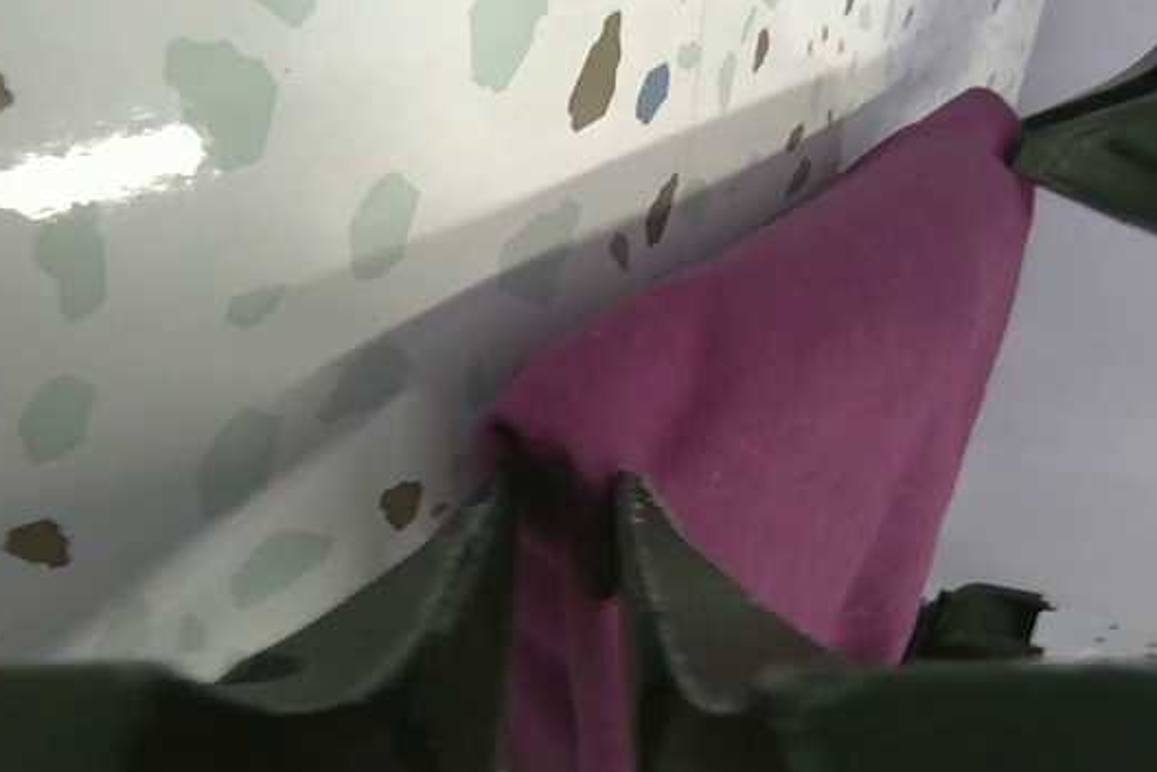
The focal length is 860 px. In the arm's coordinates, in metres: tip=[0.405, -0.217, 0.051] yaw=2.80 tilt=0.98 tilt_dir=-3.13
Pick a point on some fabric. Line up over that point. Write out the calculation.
Fabric: pixel (792, 387)
Going straight down, the gripper lands at: (407, 401)
Error right in the image ≈ 0.061 m
Error up in the image ≈ -0.009 m
Image right, in the arm's axes = (cos(yaw), sin(yaw)) = (cos(2.80), sin(2.80)) = (-0.942, 0.335)
Image up, in the arm's axes = (-sin(yaw), cos(yaw)) = (-0.335, -0.942)
Move = error right × image right + error up × image up = 0.061 × (-0.942, 0.335) + (-0.009) × (-0.335, -0.942) = (-0.054, 0.029) m
Target = tip + move = (0.405, -0.217) + (-0.054, 0.029) = (0.351, -0.188) m
Distance to move = √((-0.054)² + 0.029²) = 0.061 m
Lined up before moving (within 0.02 m)? 0.061 ≥ 0.02, so no
